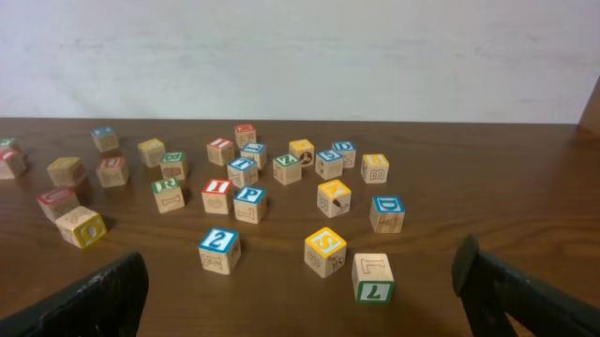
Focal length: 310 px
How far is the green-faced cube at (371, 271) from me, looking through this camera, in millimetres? Depth: 259 mm.
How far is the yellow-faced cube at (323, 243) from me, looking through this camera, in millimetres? Depth: 282 mm.
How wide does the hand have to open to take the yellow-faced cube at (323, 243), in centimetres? I'd estimate 4.0 cm.
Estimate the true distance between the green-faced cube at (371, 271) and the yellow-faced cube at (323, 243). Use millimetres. ~48 mm
